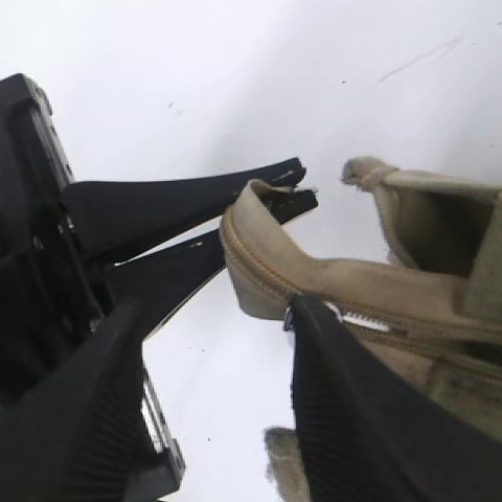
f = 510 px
Input: Tell me the up/down offset of the bag near (430, 302) relative to the end effector's line of sight in the wrist image.
Output: 6 millimeters up
Input: How far is it, along the gripper's heading, from the fingertips to the bag near (430, 302)?
Output: 6 millimeters
Input: Horizontal alignment with the bag near (430, 302) requires moving which way, left or right?
(A) right
(B) left
Output: A
